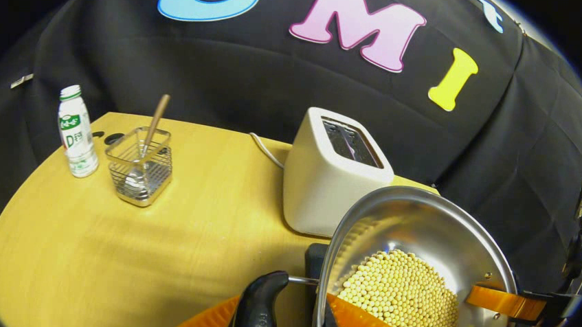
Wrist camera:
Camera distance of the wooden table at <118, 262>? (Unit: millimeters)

around 196 mm

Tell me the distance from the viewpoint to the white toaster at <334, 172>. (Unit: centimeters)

around 27.9 cm

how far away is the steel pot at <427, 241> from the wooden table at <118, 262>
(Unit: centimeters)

around 40.6 cm

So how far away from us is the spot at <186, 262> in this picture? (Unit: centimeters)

around 24.1 cm

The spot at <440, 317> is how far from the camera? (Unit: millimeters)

around 143 mm

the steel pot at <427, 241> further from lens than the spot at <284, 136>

no

